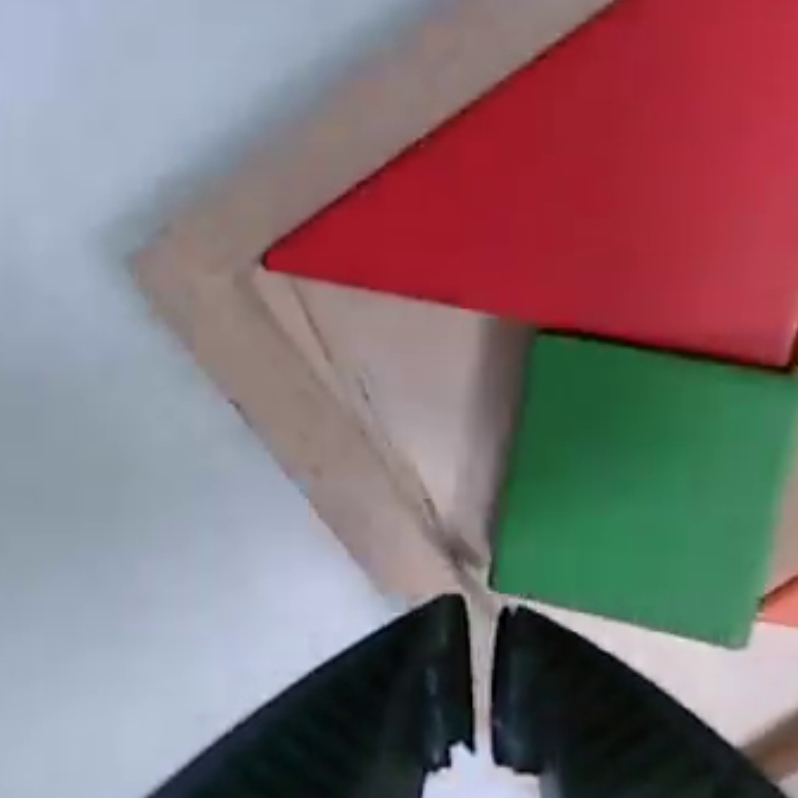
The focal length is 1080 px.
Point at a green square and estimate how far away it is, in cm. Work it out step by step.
Pixel: (647, 478)
Edges: (509, 458), (779, 512)
Size in the image = sqrt((779 - 509)^2 + (512 - 458)^2) = 275 px
Actual size ≈ 3.7 cm
Depth = focal length * actual size / size in the image = 1080 * 3.7 / 275 = 14.5 cm
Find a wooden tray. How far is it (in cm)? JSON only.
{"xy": [307, 421], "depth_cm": 15.0}
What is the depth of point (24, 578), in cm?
15.6
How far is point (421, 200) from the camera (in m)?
0.14
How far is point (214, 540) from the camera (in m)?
0.16
